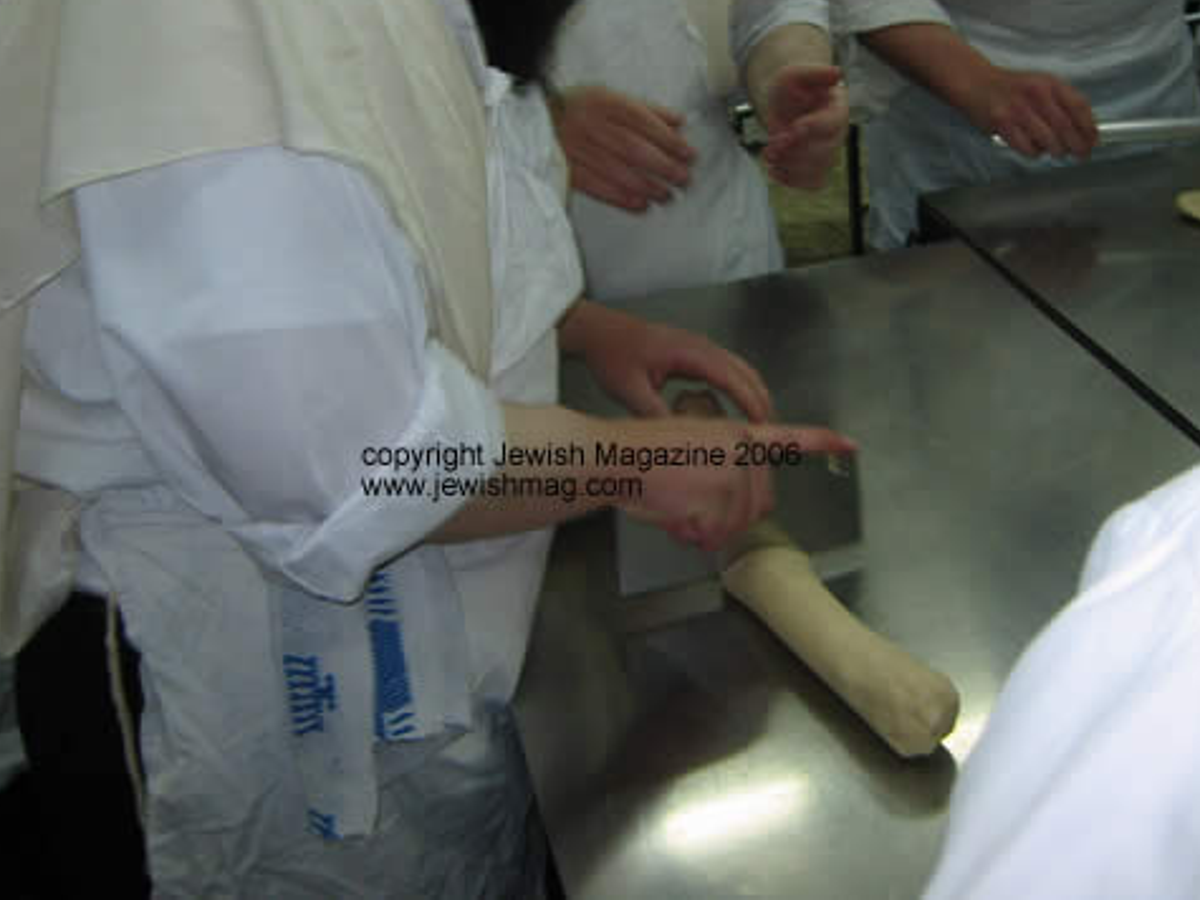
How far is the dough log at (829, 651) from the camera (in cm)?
71.3
